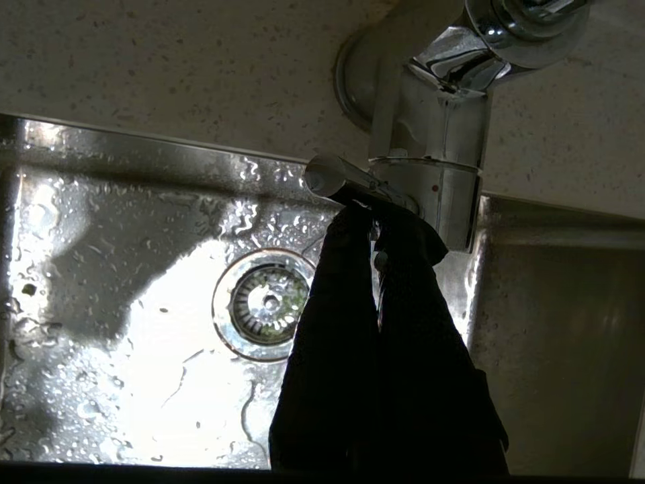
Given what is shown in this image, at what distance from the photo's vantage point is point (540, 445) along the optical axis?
0.415 m

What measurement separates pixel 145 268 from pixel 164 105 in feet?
0.797

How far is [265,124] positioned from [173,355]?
0.292m

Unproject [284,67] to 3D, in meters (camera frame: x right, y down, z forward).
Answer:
(-0.019, -0.086, 0.219)

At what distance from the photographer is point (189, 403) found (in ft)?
1.428

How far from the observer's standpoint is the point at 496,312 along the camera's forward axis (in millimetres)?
488

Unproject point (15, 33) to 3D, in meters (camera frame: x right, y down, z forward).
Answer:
(-0.131, -0.089, 0.189)

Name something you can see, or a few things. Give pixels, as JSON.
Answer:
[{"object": "faucet lever", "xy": [354, 186]}]

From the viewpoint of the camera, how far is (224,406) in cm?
44.4

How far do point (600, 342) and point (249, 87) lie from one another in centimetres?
35.4

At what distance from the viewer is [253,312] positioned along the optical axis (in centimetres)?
44.2

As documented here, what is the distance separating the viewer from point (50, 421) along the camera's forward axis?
40.4 cm

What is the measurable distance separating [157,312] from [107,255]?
0.229 feet

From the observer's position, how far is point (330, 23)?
22.1 cm

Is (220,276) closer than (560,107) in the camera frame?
No

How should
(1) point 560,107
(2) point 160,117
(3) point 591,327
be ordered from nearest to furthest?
(2) point 160,117 < (1) point 560,107 < (3) point 591,327

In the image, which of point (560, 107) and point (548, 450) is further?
point (548, 450)

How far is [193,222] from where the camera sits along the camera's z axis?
1.372 ft
